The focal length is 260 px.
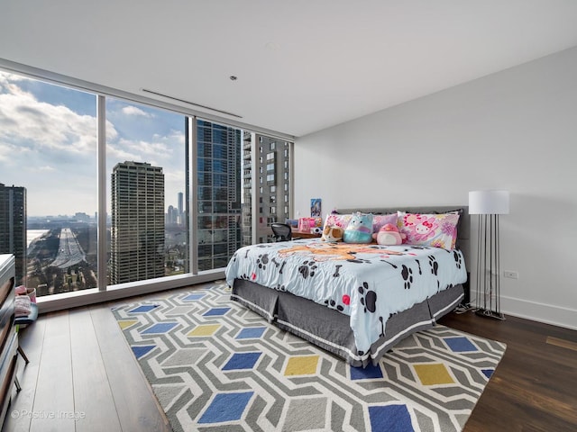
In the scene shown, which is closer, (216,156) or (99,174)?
(99,174)

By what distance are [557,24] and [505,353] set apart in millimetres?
2769

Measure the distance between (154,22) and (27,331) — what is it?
118 inches

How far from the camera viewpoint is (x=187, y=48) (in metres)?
2.51

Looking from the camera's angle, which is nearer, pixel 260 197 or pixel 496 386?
pixel 496 386

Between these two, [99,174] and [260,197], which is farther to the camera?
[260,197]

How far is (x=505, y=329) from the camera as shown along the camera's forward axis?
245 cm

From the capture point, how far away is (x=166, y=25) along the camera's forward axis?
2209 mm

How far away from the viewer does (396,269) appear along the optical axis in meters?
2.07

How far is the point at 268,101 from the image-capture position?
3730 millimetres

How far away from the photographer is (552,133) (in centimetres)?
261

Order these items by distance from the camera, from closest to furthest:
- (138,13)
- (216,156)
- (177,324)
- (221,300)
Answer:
(138,13), (177,324), (221,300), (216,156)

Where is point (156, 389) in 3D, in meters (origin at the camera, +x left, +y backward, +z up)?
(0.83, -1.64, -1.09)

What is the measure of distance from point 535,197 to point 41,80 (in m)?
5.52

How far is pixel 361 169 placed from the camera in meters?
4.35

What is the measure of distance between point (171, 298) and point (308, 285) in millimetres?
2110

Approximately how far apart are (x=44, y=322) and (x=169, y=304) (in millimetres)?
1154

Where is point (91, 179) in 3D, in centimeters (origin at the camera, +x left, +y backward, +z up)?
(251, -333, 47)

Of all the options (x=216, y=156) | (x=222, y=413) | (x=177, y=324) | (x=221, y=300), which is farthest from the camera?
(x=216, y=156)

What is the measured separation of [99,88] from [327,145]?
3500 millimetres

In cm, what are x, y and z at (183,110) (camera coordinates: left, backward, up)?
(159, -395, 160)

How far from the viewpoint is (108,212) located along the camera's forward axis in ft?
11.2

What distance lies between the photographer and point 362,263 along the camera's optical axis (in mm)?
2072
